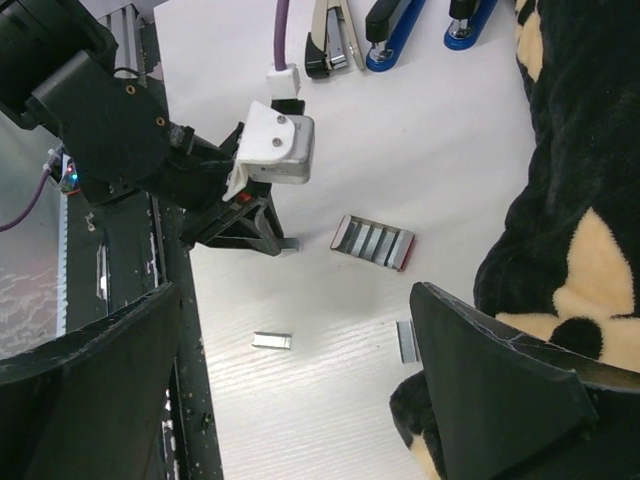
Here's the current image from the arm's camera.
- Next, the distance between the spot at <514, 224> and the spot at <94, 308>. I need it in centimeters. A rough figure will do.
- Approximately 43cm.
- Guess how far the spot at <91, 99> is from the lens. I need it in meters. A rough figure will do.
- Somewhere near 0.22m.
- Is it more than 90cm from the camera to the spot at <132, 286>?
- no
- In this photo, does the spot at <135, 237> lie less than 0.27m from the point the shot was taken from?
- no
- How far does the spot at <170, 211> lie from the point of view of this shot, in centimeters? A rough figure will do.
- It's about 51cm away.
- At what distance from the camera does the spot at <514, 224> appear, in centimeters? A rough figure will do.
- Depth: 36cm.
